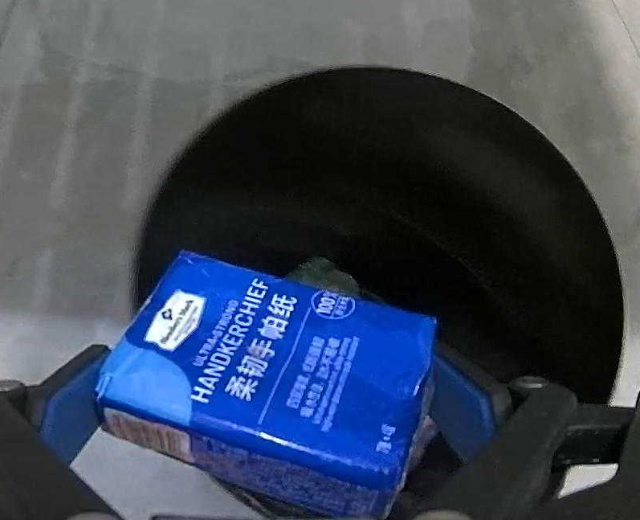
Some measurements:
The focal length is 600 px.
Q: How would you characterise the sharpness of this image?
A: Slightly soft, but mostly legible.
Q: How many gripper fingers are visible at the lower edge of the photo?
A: Two gripper fingers are visible.
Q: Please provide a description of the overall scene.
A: A gripper with black arms and blue pads holds a blue pack of handkerchief tissues with white lettering. Beneath it is a round black container with a dark interior, standing on a grey floor.
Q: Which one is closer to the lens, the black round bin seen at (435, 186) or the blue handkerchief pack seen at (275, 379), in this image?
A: blue handkerchief pack
